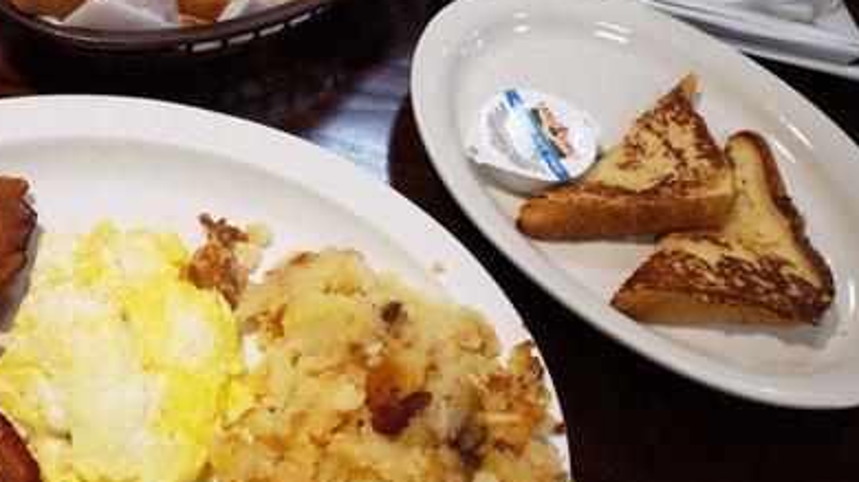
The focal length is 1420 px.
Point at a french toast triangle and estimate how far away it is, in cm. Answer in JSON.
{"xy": [736, 258], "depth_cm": 62.6}
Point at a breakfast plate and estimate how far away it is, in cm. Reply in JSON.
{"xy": [624, 86], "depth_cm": 70.8}
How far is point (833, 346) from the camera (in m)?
0.615
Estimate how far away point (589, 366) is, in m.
0.587
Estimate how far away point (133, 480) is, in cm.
51.4
